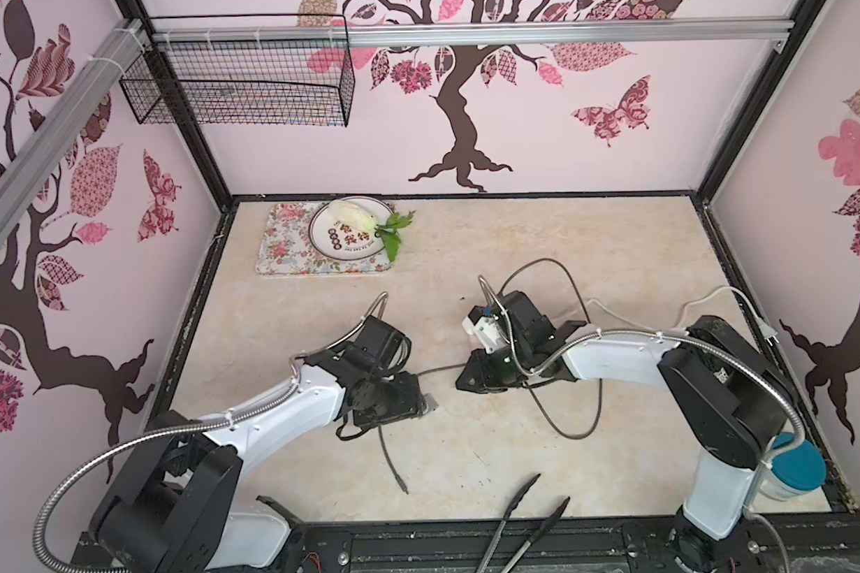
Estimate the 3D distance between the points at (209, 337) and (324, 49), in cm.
59.5
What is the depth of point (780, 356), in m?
1.016
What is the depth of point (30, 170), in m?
0.653
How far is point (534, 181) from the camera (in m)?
1.256
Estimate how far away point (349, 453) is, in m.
0.855
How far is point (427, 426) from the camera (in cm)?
88.2
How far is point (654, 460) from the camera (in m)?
0.853
